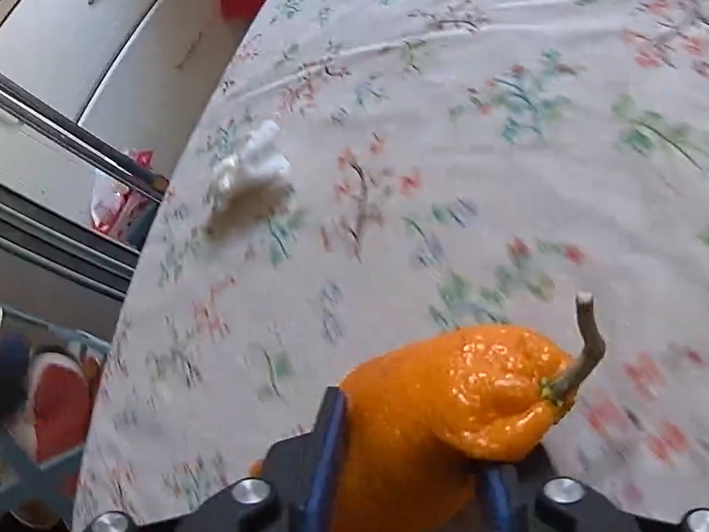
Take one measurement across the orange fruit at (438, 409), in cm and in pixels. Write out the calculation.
True size ≈ 4.1 cm
Endpoints: (414, 342), (471, 501)
Apparent size = sqrt((471 - 414)^2 + (501 - 342)^2) = 169 px
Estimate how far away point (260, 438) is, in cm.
18.2
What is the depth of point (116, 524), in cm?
6.3
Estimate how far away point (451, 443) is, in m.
0.092
